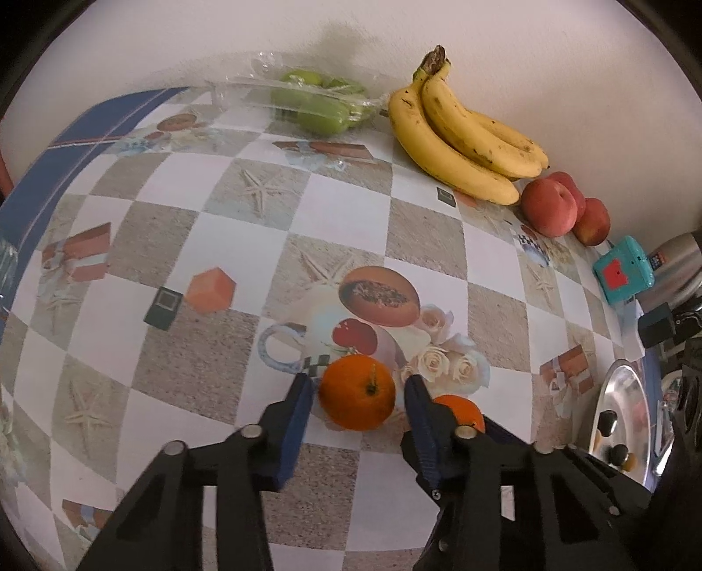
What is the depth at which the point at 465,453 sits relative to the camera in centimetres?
7.0

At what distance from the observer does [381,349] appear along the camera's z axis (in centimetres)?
15.7

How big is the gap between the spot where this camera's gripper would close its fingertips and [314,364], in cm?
2.6

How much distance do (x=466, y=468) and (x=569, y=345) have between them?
0.229 meters

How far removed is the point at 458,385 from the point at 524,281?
130 millimetres

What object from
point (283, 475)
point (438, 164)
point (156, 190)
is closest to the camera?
point (283, 475)

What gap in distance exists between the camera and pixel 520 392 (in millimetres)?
169

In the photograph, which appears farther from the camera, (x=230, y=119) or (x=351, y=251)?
(x=230, y=119)

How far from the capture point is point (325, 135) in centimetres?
23.0

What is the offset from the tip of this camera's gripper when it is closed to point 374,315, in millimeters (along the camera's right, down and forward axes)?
(11, -31, 34)

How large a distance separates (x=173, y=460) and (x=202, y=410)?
0.210ft

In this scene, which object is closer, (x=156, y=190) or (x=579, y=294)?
(x=156, y=190)

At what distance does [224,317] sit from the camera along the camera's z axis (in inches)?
5.51

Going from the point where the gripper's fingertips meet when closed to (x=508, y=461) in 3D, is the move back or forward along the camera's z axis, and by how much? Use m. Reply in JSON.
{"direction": "back", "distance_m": 0.066}

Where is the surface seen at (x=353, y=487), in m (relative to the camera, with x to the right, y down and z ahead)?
(-0.001, 0.094, 0.121)

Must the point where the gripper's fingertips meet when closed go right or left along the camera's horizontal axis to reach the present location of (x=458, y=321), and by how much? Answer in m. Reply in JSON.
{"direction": "right", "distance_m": 0.072}

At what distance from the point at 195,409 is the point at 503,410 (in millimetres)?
194

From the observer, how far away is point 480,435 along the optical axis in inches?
2.93

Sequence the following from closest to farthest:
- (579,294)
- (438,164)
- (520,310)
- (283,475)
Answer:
(283,475) → (520,310) → (438,164) → (579,294)

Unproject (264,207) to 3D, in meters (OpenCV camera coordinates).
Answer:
(-0.064, -0.072, 0.174)

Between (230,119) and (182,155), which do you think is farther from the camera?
(230,119)

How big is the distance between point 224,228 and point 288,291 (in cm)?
6.5

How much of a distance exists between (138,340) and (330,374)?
115 mm

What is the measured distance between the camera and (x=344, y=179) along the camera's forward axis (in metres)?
0.204

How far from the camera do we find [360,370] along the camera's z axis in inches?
4.72

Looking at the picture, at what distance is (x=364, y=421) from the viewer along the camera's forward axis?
0.382 ft

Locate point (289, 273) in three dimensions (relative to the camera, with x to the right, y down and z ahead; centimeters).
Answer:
(-4.0, -2.1, 16.1)
